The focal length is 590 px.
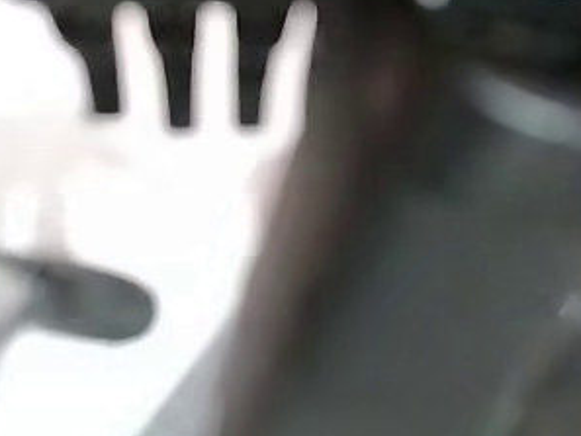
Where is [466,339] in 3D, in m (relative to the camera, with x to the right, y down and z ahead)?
(0.020, 0.014, 0.075)

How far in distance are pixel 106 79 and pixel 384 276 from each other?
0.097m

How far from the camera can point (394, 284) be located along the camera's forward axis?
70mm

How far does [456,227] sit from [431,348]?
22 millimetres

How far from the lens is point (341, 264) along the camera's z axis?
7.2cm

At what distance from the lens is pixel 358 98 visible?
65mm

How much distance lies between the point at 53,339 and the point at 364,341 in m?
0.468

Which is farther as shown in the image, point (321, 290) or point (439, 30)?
point (321, 290)

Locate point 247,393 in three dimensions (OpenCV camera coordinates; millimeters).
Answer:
(-8, 29, 101)

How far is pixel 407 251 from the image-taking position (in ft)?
0.216

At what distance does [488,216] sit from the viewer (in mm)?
60

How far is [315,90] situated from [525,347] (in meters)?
0.039

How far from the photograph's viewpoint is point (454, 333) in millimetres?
74

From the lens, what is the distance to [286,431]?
0.099 meters

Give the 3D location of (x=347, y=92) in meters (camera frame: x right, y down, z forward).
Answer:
(0.006, -0.014, 0.067)

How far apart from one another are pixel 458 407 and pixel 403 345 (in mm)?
16

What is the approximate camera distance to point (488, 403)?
0.279 ft

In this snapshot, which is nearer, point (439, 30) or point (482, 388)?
point (439, 30)

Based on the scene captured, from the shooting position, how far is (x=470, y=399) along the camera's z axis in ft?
0.277

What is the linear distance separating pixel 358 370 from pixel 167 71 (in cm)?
8.9
